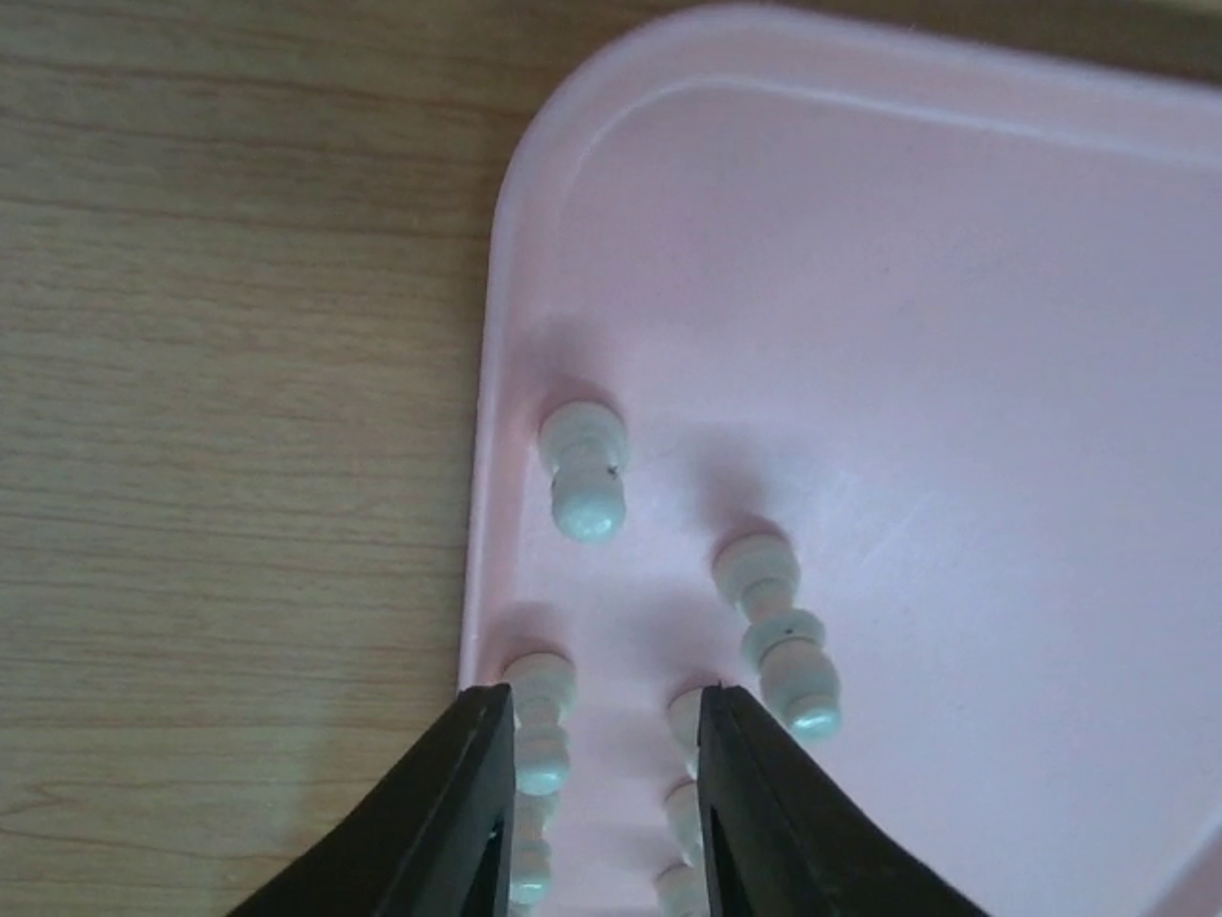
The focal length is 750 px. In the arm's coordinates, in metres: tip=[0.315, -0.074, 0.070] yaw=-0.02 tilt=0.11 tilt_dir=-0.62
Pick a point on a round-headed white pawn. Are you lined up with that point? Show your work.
Round-headed white pawn: pixel (583, 438)
Where the gripper would land: (583, 504)
Gap right in the picture ≈ 0.000 m
Gap up in the picture ≈ 0.018 m
Picture right, in the arm's axes = (cos(yaw), sin(yaw)) = (cos(-0.02), sin(-0.02)) = (1.000, -0.020)
Picture up, in the arm's axes = (-sin(yaw), cos(yaw)) = (0.020, 1.000)
Move = gap right * picture right + gap up * picture up = 0.000 * (1.000, -0.020) + 0.018 * (0.020, 1.000) = (0.000, 0.018) m
New position = tip + move = (0.315, -0.074) + (0.000, 0.018) = (0.315, -0.056) m
Length of the move = sqrt(0.000^2 + 0.018^2) = 0.018 m
Lined up (within 0.02 m)? 0.018 < 0.02, so yes
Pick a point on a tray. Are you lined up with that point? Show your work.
Tray: pixel (884, 281)
Where the gripper would land: (583, 504)
Gap right in the picture ≈ 0.052 m
Gap up in the picture ≈ 0.042 m
Picture right, in the arm's axes = (cos(yaw), sin(yaw)) = (cos(-0.02), sin(-0.02)) = (1.000, -0.020)
Picture up, in the arm's axes = (-sin(yaw), cos(yaw)) = (0.020, 1.000)
Move = gap right * picture right + gap up * picture up = 0.052 * (1.000, -0.020) + 0.042 * (0.020, 1.000) = (0.053, 0.041) m
New position = tip + move = (0.315, -0.074) + (0.053, 0.041) = (0.368, -0.033) m
Length of the move = sqrt(0.053^2 + 0.041^2) = 0.067 m
Lined up (within 0.02 m)? 0.067 >= 0.02, so no
